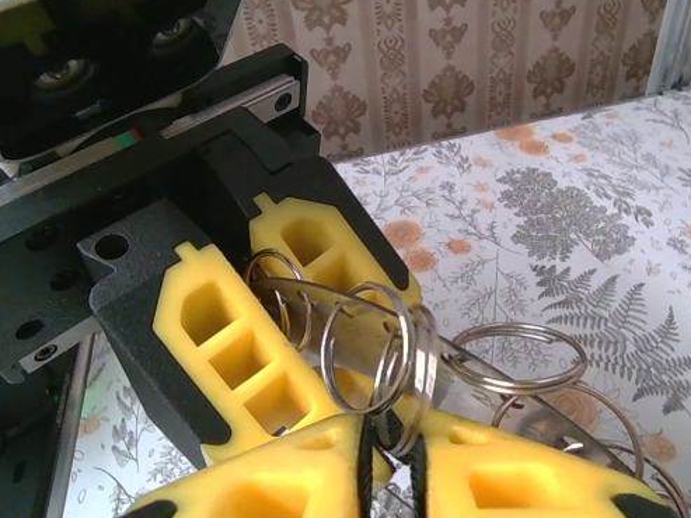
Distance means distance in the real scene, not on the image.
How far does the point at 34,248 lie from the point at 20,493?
315mm

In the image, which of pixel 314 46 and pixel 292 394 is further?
pixel 314 46

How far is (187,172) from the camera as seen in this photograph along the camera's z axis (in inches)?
4.97

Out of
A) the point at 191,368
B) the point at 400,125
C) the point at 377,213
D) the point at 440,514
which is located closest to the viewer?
the point at 440,514

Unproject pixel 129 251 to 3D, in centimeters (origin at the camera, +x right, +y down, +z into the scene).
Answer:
(-4.3, -0.2, 11.2)

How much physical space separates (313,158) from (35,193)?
5.8 centimetres

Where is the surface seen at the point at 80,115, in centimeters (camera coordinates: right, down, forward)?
(-4.9, -2.7, 10.4)

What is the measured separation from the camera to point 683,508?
0.297 m

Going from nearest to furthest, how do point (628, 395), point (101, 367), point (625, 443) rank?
point (625, 443)
point (628, 395)
point (101, 367)

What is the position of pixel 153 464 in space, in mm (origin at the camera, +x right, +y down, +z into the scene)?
(-123, 132, 369)

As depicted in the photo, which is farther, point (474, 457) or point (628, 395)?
point (628, 395)

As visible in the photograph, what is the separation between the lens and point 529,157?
1.891ft

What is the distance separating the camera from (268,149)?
12.7cm

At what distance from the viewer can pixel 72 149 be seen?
119 mm

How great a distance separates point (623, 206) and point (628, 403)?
8.63 inches

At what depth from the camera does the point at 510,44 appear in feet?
2.136

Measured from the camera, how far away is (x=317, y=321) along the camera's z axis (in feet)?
0.398

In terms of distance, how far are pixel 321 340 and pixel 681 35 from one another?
77.0 cm

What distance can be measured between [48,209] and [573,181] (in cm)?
52.0

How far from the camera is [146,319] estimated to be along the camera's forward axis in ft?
0.352

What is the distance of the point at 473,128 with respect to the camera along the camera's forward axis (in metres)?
0.717

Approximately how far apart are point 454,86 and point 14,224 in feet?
2.087

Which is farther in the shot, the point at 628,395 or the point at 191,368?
the point at 628,395
